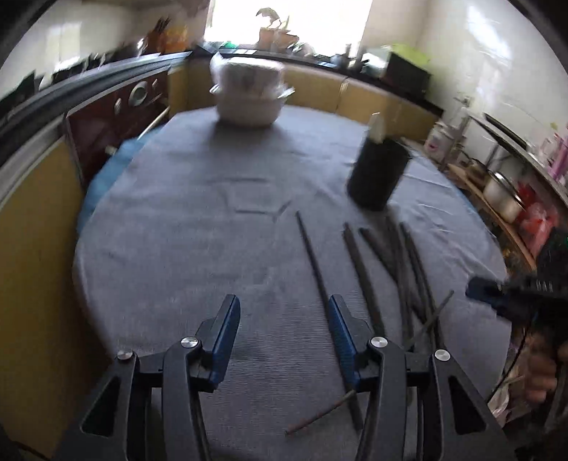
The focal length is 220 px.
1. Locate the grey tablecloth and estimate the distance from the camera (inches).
<195, 219>, 9.4 in
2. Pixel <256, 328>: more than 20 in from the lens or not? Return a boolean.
false
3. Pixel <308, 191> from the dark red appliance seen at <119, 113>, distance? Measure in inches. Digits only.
16.7
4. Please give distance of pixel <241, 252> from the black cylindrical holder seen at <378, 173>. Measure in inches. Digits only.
8.2
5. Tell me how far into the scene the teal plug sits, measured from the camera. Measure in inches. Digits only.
not visible
